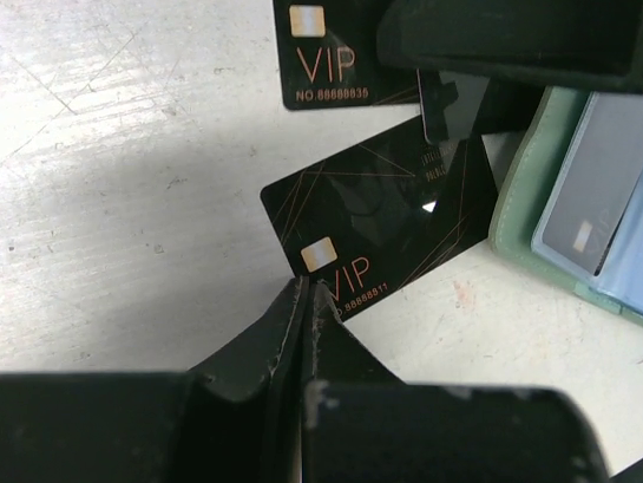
For point (632, 250) versus point (544, 204), closer to the camera is point (544, 204).
Measured from the camera, point (91, 348) is 13.2 cm away.
The camera's distance to point (506, 154) comes out to 17.5 cm.
From the look of it, point (614, 177) is 17.5 cm from the camera.
Along the camera's viewing axis, point (450, 208) is 17.0 cm out.
Measured point to point, point (571, 253) and point (450, 208) are 4.9 cm apart.
Looking through the camera, point (571, 253) is about 17.2 cm away.
